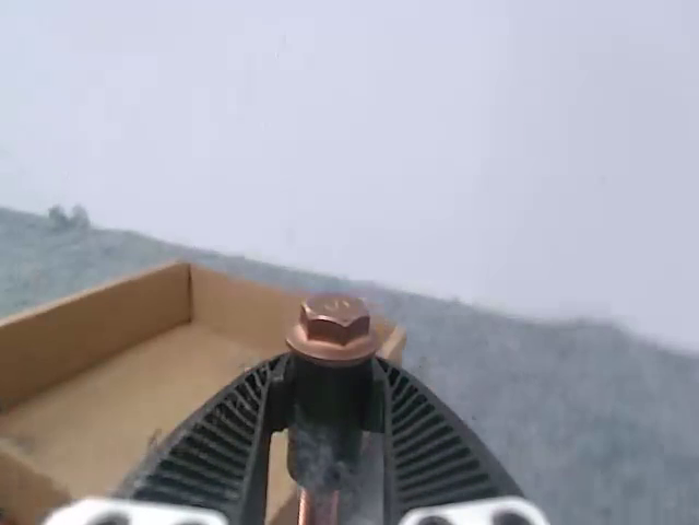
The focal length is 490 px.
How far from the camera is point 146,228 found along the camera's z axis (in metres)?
0.50

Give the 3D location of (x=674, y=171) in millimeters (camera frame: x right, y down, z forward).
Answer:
(244, -65, 368)

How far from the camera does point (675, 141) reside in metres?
0.36

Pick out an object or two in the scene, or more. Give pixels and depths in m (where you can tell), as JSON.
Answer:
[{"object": "wall", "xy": [438, 131], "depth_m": 0.396}, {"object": "bolt", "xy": [332, 326]}]

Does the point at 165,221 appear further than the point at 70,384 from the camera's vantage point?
Yes

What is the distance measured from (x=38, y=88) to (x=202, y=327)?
1.030ft

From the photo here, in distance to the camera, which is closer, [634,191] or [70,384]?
[70,384]

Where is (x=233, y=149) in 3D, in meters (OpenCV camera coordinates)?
(-0.100, -0.098, 0.443)

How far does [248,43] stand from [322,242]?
17.7 centimetres

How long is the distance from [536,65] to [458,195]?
0.364 feet

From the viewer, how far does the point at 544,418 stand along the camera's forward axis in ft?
0.99

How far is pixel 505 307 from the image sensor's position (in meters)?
0.43

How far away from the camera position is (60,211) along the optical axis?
20.49 inches

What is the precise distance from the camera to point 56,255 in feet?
1.50

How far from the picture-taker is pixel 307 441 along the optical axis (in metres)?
0.12

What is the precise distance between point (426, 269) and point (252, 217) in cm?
16.8

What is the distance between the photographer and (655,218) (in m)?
0.39
